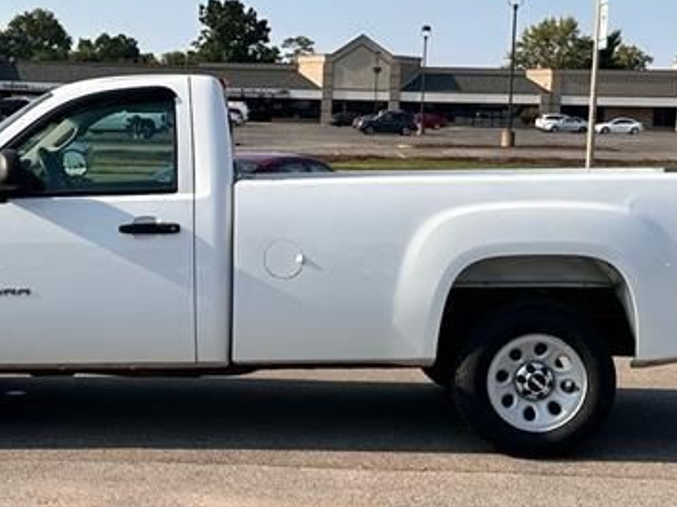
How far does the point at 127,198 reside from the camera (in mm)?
5876

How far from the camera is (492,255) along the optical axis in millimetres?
5896

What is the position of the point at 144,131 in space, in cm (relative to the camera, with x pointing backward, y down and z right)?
(-600, -65, -103)

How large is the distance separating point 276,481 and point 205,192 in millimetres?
1508

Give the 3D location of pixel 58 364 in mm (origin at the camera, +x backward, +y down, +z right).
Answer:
(-5921, 584, -1472)

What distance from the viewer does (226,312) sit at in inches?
232

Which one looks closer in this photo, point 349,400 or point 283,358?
point 283,358

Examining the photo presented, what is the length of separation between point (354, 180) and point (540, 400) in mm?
1515

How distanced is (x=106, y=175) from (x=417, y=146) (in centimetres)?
5414

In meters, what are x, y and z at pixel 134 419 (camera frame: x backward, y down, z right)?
(-6.75, 0.99, -1.21)

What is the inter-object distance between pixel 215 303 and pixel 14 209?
1153 mm

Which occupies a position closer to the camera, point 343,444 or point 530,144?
point 343,444

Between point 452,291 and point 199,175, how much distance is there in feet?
4.85

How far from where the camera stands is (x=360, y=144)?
6030 centimetres

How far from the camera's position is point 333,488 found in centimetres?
557

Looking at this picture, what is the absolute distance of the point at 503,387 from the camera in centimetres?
609

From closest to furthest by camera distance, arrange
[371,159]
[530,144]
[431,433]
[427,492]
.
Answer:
[427,492] < [431,433] < [371,159] < [530,144]

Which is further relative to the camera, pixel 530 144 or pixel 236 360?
pixel 530 144

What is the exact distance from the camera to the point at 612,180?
6000 millimetres

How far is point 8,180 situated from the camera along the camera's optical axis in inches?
224

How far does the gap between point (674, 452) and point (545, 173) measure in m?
1.69

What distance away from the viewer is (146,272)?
5.84 m

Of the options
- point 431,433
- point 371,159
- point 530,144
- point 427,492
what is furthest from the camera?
point 530,144
